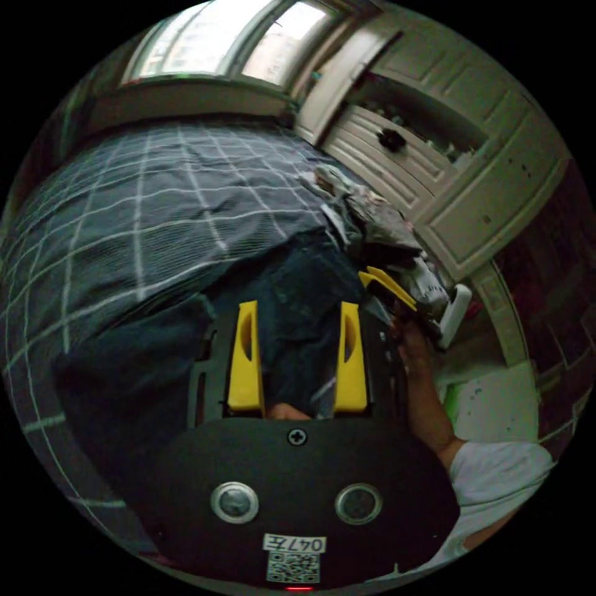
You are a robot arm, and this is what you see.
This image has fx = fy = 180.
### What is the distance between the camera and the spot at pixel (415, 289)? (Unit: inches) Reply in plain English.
Seen from the camera, the spot at pixel (415, 289) lies at a depth of 31.3 inches.

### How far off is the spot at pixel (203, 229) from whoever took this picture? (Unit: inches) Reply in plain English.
The depth of the spot at pixel (203, 229) is 19.7 inches.

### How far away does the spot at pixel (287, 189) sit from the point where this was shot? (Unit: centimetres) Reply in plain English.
In this image, the depth of the spot at pixel (287, 189) is roughly 85.1 centimetres.

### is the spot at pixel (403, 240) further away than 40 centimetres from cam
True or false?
True

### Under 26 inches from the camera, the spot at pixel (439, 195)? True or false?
False

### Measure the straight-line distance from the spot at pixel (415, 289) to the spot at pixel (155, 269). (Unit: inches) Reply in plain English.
The direct distance between the spot at pixel (415, 289) and the spot at pixel (155, 269) works out to 42.4 inches.

